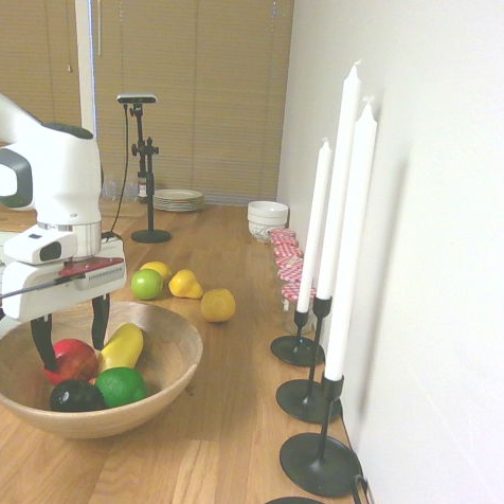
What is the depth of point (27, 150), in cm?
55.9
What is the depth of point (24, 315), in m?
0.540
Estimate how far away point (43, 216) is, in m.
0.556
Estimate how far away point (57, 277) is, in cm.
57.6
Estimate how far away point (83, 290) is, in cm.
61.5
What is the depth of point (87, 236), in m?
0.570
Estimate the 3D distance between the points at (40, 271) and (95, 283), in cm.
10.6
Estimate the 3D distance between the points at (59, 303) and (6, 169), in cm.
19.4
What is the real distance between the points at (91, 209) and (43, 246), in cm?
8.2
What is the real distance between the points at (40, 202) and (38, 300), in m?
0.131
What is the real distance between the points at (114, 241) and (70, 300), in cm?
12.2
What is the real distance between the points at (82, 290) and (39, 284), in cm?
7.1
